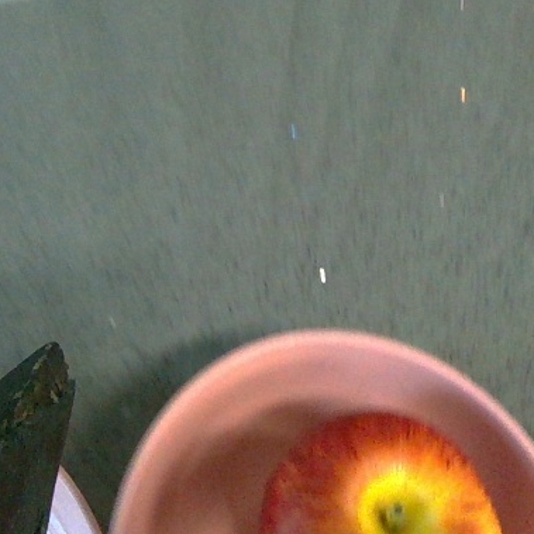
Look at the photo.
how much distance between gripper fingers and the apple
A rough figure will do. around 78 mm
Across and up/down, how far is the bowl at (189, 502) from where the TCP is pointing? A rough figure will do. 27 mm left, 108 mm down
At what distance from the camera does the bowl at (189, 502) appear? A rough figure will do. around 194 mm
